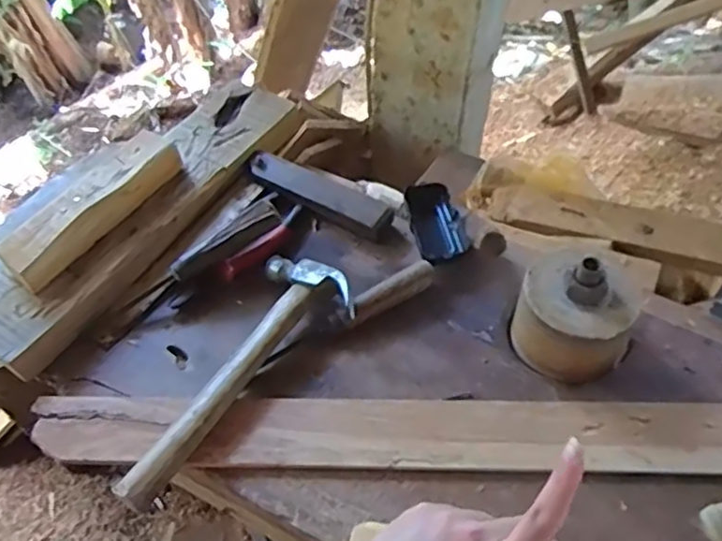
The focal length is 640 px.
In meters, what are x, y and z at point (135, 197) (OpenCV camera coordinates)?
(-0.247, -0.079, 0.690)

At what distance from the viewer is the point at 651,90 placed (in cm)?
224.8

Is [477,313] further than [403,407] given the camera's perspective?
Yes

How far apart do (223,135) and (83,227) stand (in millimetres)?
213

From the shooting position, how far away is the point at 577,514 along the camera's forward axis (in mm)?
525

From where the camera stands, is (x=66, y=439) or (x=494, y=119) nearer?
(x=66, y=439)

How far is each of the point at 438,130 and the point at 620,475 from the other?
563 mm

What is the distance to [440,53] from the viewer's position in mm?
840

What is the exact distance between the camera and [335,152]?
0.961 m

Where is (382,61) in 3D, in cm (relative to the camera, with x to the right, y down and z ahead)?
(3.0, -29.5, 90.4)

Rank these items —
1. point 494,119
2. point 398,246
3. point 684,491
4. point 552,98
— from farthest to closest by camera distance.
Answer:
point 494,119 → point 552,98 → point 398,246 → point 684,491

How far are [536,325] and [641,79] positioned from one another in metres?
2.028

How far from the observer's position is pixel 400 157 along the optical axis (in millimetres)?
1033

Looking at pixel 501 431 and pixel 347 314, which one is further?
pixel 347 314

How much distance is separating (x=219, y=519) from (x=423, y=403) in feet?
2.748

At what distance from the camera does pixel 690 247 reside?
731 mm

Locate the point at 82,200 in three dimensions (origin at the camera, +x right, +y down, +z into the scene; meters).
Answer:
(-0.288, -0.072, 0.651)

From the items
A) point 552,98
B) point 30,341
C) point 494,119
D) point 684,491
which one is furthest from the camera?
point 494,119

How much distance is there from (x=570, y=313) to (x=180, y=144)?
1.579 ft

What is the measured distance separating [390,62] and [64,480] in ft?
3.768

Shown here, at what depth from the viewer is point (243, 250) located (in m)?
0.687

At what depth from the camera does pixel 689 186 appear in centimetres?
187.7

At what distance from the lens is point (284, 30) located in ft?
3.281
